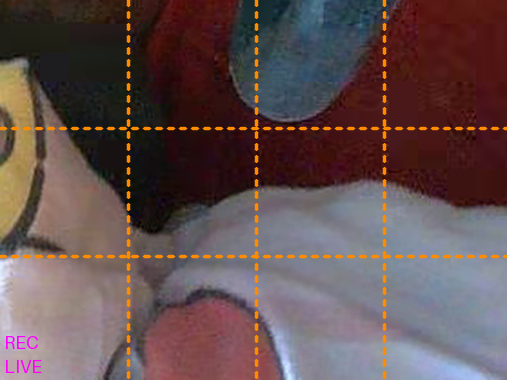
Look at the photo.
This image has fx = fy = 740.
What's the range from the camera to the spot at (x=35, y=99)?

213 mm, roughly.

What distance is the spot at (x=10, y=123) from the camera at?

The depth is 206 mm.

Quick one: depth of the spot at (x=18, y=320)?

I'd estimate 200 mm.

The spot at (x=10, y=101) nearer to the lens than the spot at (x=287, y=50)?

No

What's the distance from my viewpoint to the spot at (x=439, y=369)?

The depth is 184 mm.

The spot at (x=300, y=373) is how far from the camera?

The camera is 189 mm from the spot at (x=300, y=373).

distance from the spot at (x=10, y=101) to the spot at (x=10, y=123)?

approx 7 mm

